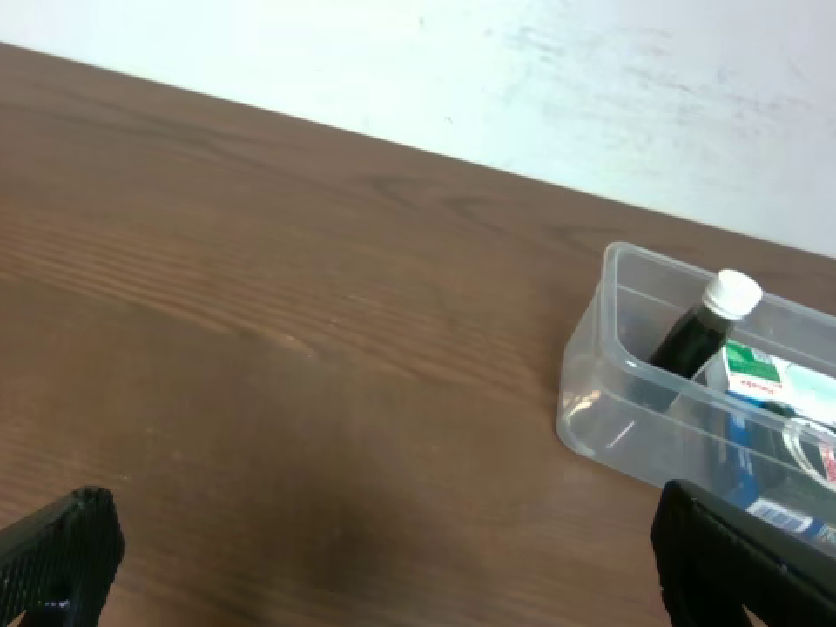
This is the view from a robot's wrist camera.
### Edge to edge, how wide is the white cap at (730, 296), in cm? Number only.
2.8

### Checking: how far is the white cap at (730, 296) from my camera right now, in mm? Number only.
360

